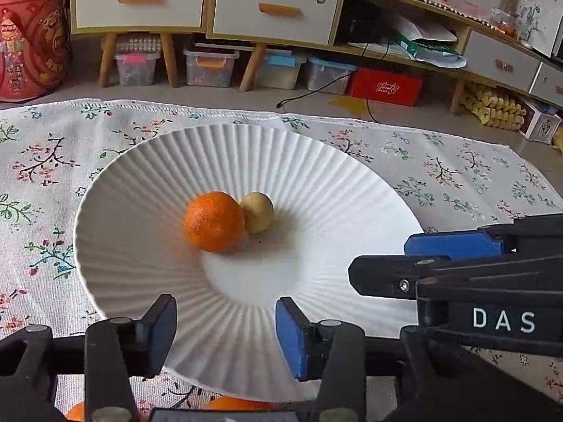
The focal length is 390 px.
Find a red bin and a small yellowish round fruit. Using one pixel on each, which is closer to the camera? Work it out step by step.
Red bin: at (26, 39), depth ~ 91.1 cm
Small yellowish round fruit: at (257, 212), depth ~ 23.9 cm
Comparison: 23.9 < 91.1
Closer: small yellowish round fruit
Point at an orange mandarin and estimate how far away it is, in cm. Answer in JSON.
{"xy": [214, 222], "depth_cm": 22.4}
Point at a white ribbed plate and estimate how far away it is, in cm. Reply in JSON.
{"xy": [341, 194], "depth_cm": 26.4}
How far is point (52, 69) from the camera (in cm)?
103.0
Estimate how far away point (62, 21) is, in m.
0.980
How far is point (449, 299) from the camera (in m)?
0.101
